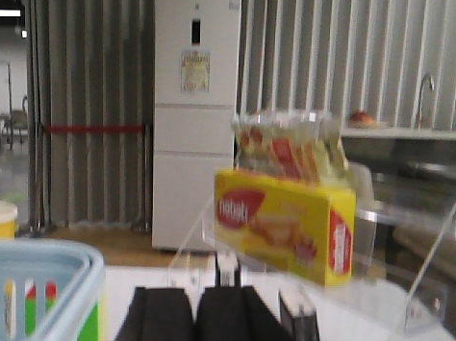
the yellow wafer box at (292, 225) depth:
49.1 centimetres
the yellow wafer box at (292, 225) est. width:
9.7 centimetres
